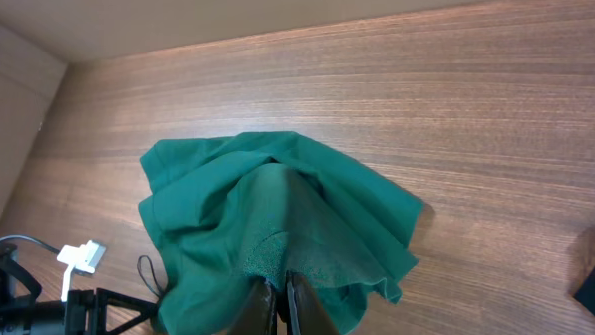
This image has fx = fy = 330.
Q: Tell me the distance between the camera and the point at x=555, y=159. Reply in plain English.
A: In this image, the depth of the point at x=555, y=159 is roughly 13 in.
Q: Tell me the distance between the camera and the point at x=475, y=91. Reply in plain English.
A: In this image, the depth of the point at x=475, y=91 is roughly 15 in.
Q: Tell me the distance between the camera and the point at x=533, y=130. Reply in plain English.
A: In this image, the depth of the point at x=533, y=130 is roughly 14 in.
